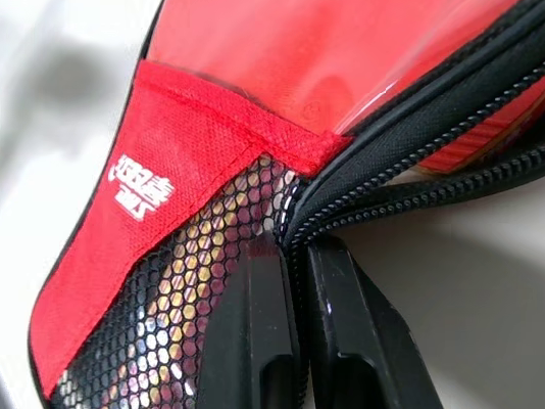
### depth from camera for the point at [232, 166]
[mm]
about 105 mm

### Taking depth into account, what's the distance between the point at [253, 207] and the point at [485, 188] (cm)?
about 5.0 cm

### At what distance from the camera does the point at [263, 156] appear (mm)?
about 99 mm

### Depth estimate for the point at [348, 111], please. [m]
about 0.090 m

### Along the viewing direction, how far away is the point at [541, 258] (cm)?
about 9.1 cm

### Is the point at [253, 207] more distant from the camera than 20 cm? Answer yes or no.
no

